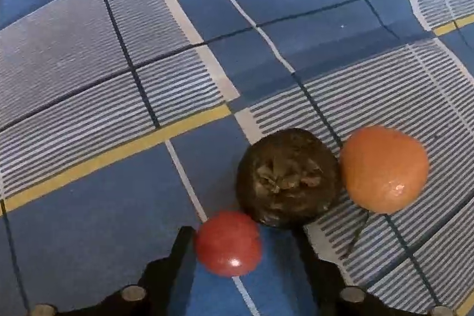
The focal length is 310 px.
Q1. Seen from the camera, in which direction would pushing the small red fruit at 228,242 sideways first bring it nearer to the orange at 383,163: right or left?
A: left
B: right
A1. B

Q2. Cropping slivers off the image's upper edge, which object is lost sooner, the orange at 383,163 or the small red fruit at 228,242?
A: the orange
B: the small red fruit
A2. A

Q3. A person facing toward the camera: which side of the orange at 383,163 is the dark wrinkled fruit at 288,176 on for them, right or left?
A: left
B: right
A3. B

